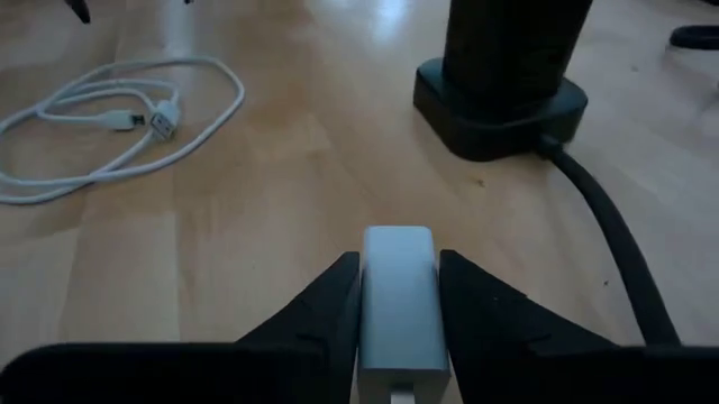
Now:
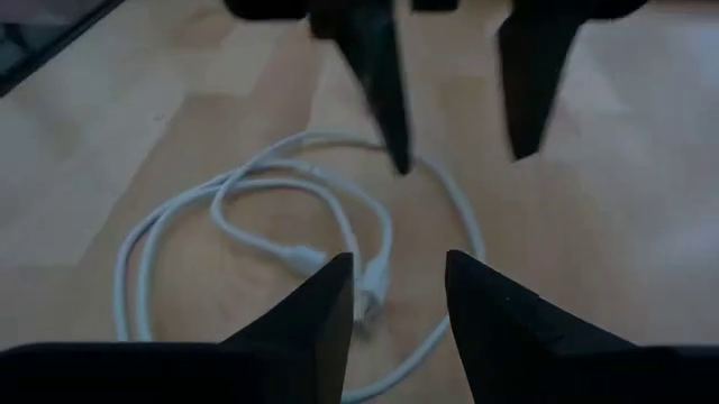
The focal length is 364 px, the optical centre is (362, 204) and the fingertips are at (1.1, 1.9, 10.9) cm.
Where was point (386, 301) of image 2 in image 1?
[179, 123]
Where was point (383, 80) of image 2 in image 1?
out of view
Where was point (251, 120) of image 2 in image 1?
[65, 69]
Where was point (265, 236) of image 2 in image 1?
[83, 115]
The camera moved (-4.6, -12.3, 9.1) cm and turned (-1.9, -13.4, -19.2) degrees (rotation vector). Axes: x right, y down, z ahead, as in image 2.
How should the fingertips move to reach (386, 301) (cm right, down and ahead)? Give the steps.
In image 1: (179, 123)
Lens distortion: small
Corrected for the turn = (179, 123) rotated by (1.9, 13.4, 19.2) degrees = (309, 78)
Shift in y = 78 − 301 = -223 px
Pixels from centre = 78 − 204 = -126 px
Depth = (focal length × move down − pixels from centre × move ahead) ÷ shift = (364 × (-12.3) − (-126) × 9.1) ÷ (-223) = (-4477.2 − (-1146.6)) ÷ (-223) = -3330.6 ÷ (-223) = 14.9 cm
Right of the camera = (x − centre x) × depth ÷ focal length = (386 − 362) × 14.9 ÷ 364 = 1.0 cm
Down from the camera = (y − centre y) × depth ÷ focal length = (301 − 204) × 14.9 ÷ 364 = 4.0 cm
Offset = (right, down, depth) − fingertips = (1.0, 4.0, 14.9) − (1.1, 1.9, 10.9) = (-0.1, 2.1, 4.0) cm
If I closed now, would that point be between the fingertips? no
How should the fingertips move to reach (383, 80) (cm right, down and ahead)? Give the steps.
In image 1: out of view, so can't triangulate
Depth by eye ≈ 12.7 cm
Right of the camera = (x − centre x) × depth ÷ focal length = (383 − 362) × 12.7 ÷ 364 = 0.7 cm
Down from the camera = (y − centre y) × depth ÷ focal length = (80 − 204) × 12.7 ÷ 364 = -4.3 cm
Offset = (right, down, depth) − fingertips = (0.7, -4.3, 12.7) − (1.1, 1.9, 10.9) = (-0.4, -6.2, 1.8) cm
If I closed now, would that point be between the fingertips? no
